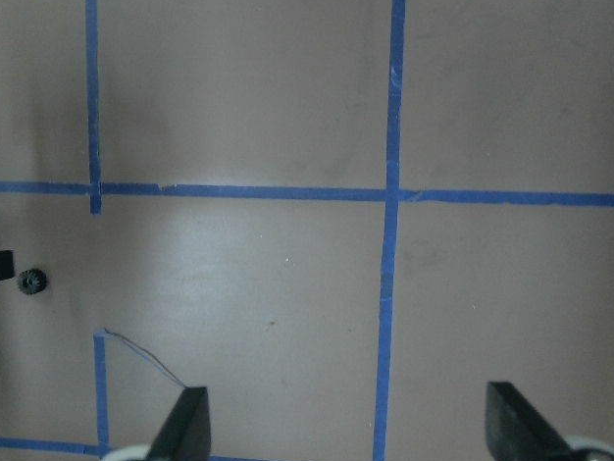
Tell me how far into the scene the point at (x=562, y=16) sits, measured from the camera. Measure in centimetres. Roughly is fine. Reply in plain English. Looking through the camera, the point at (x=562, y=16) is about 33 cm away.
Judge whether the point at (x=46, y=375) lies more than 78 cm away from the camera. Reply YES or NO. NO.
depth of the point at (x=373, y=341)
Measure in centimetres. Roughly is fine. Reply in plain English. The point at (x=373, y=341) lies at roughly 38 cm from the camera.
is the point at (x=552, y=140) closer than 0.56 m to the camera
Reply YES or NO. YES.
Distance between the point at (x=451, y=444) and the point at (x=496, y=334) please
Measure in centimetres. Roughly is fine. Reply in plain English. The point at (x=496, y=334) lies at a distance from the point at (x=451, y=444) of about 10 cm.
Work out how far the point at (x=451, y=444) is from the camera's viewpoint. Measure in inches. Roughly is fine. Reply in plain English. Seen from the camera, the point at (x=451, y=444) lies at a depth of 15 in.
